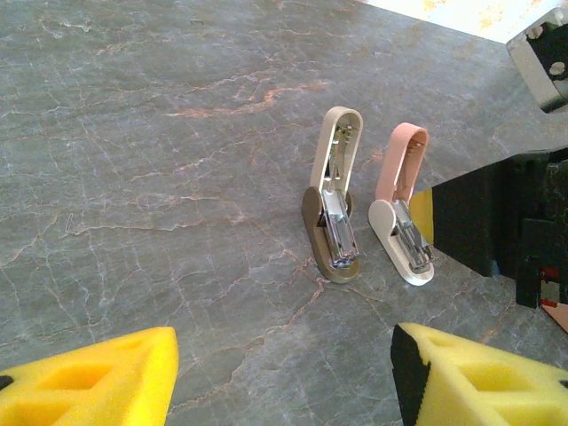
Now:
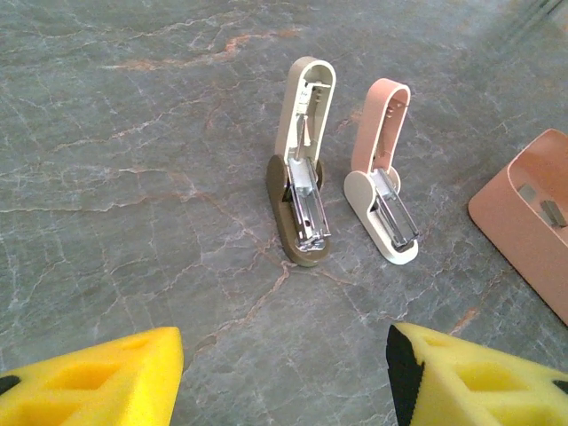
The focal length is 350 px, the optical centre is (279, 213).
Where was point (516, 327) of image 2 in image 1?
[533, 348]
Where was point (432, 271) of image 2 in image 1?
[451, 292]
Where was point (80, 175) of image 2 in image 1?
[151, 200]
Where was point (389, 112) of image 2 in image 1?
[409, 151]
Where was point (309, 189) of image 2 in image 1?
[340, 216]
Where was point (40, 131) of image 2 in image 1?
[119, 165]
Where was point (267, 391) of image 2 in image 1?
[308, 388]
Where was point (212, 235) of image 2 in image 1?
[258, 253]
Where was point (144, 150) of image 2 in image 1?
[200, 182]
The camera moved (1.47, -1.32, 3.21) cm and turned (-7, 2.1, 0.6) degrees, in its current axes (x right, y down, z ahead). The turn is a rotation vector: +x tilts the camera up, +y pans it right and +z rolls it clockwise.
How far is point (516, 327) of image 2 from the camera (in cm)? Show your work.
Same point in image 1: (533, 348)
Lens distortion: small
Corrected for the turn = (533, 348) rotated by (7, -2.1, -0.6) degrees = (506, 296)
Disparity in y = 296 − 327 = -31 px
Pixels from centre = 296 − 213 = 83 px
Depth = (focal length × move down − pixels from centre × move ahead) / disparity = (350 × (-1.32) − 83 × 3.21) / (-31) = (-462 − 266.43) / (-31) = -728.43 / (-31) = 23.5 cm
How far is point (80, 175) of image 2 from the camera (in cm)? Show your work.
Same point in image 1: (151, 200)
Lens distortion: small
Corrected for the turn = (151, 200) rotated by (7, -2.1, -0.6) degrees = (134, 158)
Disparity in x = 134 − 80 = 54 px
Pixels from centre = 134 − 279 = -145 px
Depth = (focal length × move right − pixels from centre × move ahead) / disparity = (350 × 1.47 − (-145) × 3.21) / 54 = (514.5 − (-465.45)) / 54 = 979.95 / 54 = 18.1 cm
